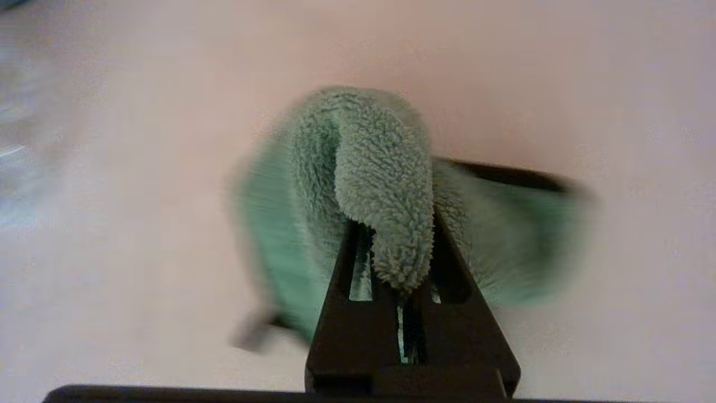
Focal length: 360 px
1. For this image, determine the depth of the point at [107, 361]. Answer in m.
The depth is 0.233 m.
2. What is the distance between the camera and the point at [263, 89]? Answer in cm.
It's roughly 23.8 cm from the lens.
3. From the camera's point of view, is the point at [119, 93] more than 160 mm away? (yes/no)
yes
